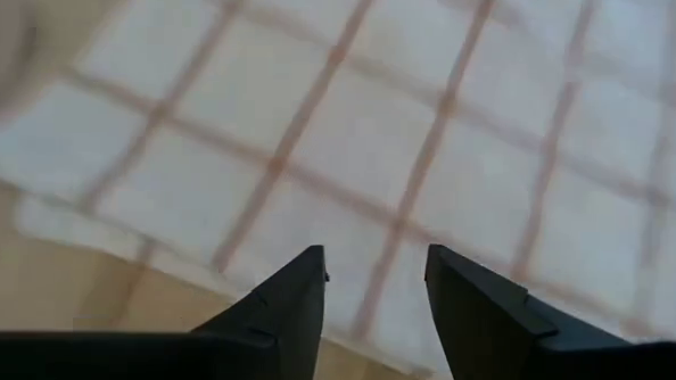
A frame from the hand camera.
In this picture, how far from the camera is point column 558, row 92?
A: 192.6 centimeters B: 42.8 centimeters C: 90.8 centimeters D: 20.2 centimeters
D
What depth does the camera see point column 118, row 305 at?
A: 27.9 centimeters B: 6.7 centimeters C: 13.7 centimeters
C
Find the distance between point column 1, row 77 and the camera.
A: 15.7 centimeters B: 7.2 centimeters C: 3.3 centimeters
A
